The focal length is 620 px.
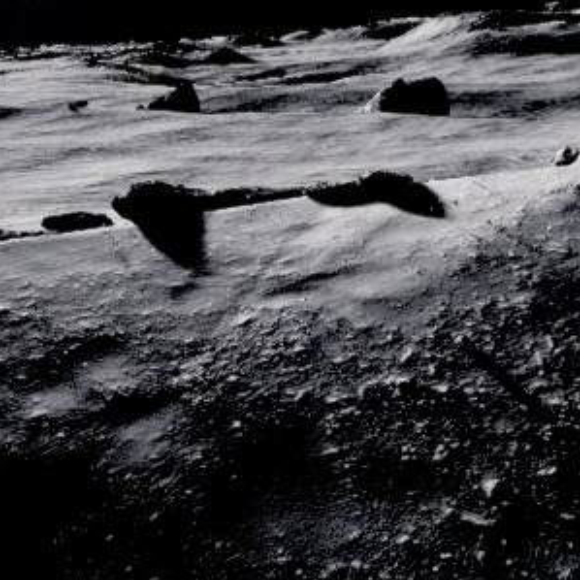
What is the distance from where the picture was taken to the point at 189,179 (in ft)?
177

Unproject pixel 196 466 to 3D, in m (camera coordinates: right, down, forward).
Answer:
(-0.65, 1.18, 4.46)

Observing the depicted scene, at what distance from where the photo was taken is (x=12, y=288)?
6.83 meters

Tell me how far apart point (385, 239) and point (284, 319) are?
2.03m

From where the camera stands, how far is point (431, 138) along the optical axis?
7203cm

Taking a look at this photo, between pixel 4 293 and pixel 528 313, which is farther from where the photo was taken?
pixel 4 293

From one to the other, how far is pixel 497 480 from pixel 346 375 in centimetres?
131

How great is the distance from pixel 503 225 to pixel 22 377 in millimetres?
5147

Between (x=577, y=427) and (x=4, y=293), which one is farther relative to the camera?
(x=4, y=293)

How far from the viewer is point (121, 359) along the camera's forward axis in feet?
18.4

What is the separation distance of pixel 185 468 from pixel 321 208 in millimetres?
5407

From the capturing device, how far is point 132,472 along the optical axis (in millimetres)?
4466

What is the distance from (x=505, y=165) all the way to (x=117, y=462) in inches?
2165

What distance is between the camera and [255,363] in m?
5.35

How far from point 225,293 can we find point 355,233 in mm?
1981

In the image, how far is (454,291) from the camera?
6034 millimetres

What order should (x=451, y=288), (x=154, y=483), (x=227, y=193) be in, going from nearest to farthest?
(x=154, y=483) → (x=451, y=288) → (x=227, y=193)

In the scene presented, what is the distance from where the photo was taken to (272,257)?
762cm

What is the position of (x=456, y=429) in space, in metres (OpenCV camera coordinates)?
(1.10, 0.90, 4.60)

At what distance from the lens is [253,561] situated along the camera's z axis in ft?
12.8

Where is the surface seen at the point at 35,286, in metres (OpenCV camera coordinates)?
(-2.90, -0.03, 6.88)

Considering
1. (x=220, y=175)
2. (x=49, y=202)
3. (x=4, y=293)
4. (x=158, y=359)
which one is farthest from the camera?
(x=220, y=175)

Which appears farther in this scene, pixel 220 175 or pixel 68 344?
pixel 220 175
